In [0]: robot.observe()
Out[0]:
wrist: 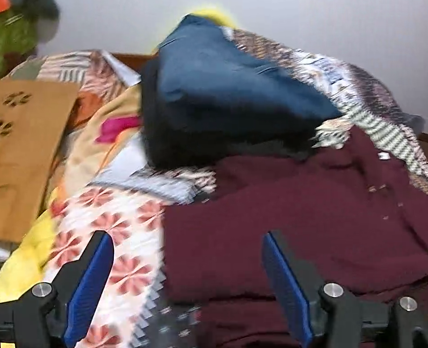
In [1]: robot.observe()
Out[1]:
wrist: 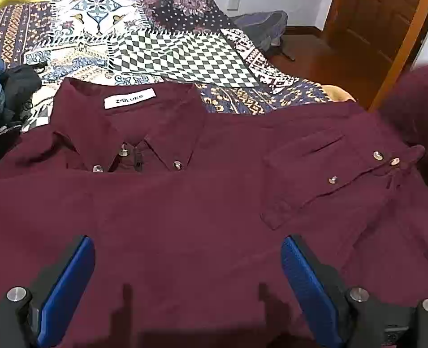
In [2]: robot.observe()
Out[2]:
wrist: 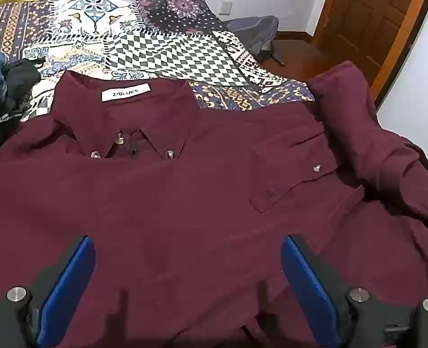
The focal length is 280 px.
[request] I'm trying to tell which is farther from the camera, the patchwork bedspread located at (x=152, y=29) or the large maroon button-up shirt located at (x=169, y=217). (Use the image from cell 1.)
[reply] patchwork bedspread
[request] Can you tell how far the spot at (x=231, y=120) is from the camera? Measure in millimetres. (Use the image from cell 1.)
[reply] 360
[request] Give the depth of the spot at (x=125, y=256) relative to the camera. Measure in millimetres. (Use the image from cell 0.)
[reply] 241
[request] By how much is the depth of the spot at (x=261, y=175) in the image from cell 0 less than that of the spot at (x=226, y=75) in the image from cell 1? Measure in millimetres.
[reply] 138
